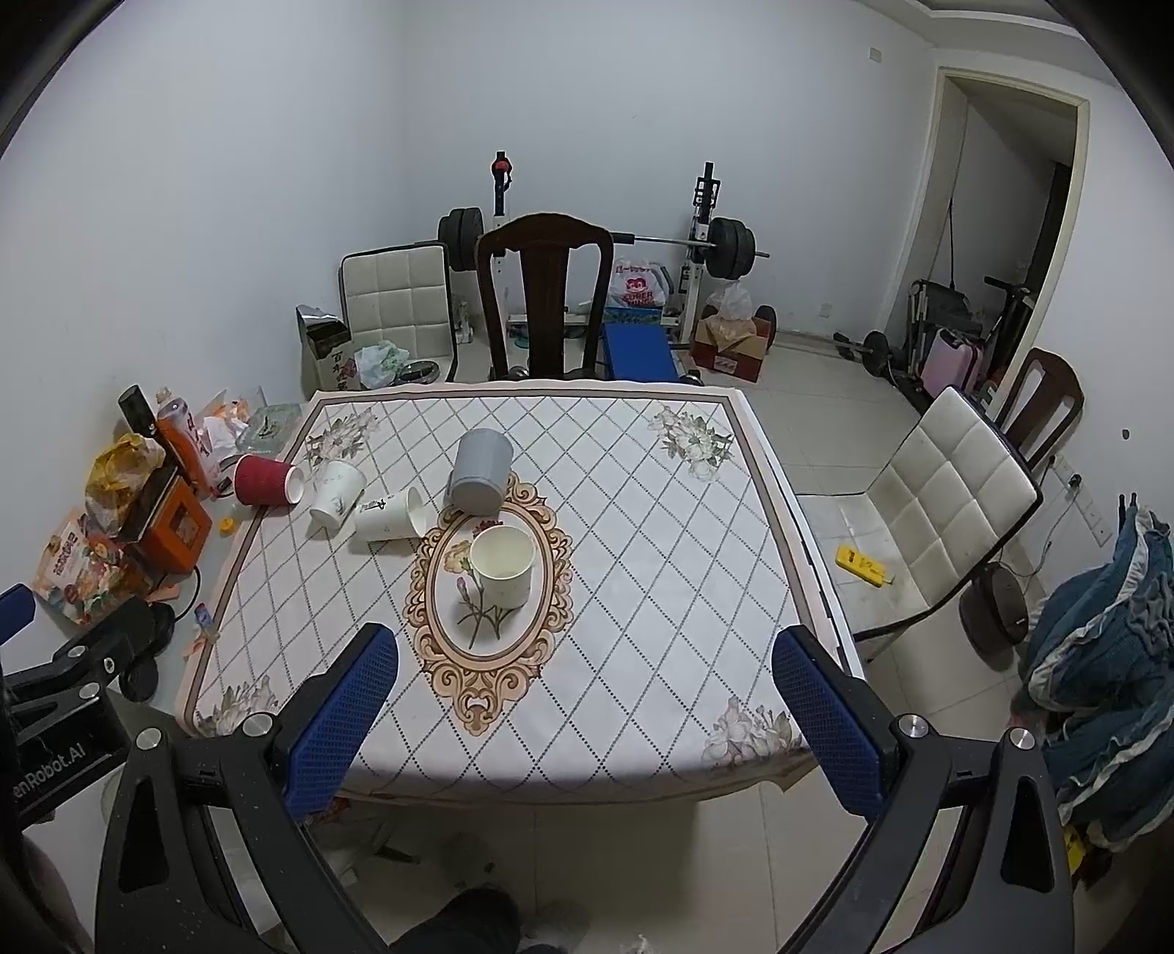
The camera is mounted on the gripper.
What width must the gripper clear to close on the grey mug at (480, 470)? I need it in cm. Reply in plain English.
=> The grey mug at (480, 470) is roughly 8.1 cm across.
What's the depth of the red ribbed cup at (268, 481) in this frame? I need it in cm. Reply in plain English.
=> From the lens, the red ribbed cup at (268, 481) is about 59.8 cm away.
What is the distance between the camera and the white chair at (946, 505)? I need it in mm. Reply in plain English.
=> Measured from the camera, the white chair at (946, 505) is 842 mm away.
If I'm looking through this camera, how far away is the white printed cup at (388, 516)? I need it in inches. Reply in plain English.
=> The range from the camera to the white printed cup at (388, 516) is 22.4 in.
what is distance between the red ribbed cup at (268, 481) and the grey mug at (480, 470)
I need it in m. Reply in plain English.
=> A string stretched from the red ribbed cup at (268, 481) to the grey mug at (480, 470) would measure 0.365 m.
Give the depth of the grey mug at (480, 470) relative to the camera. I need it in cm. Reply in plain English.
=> In camera coordinates, the grey mug at (480, 470) has a depth of 60.5 cm.
